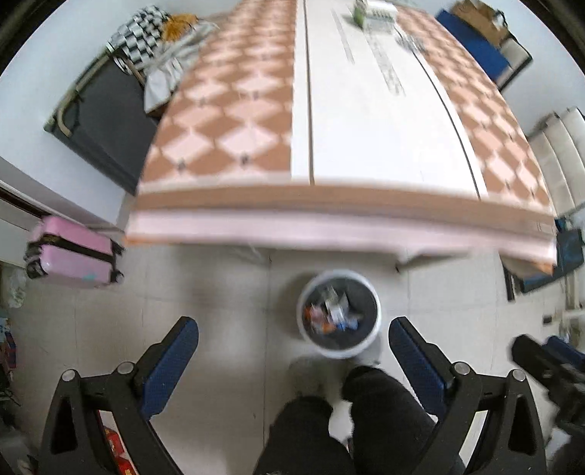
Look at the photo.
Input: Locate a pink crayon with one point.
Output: I don't see the pink crayon anywhere in the frame.
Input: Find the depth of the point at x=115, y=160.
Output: 78.7 cm
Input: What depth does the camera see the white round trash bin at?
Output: 57.5 cm
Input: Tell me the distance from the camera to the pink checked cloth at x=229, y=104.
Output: 25.3 cm
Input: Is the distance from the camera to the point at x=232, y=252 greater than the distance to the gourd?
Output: I can't find the gourd in this picture.
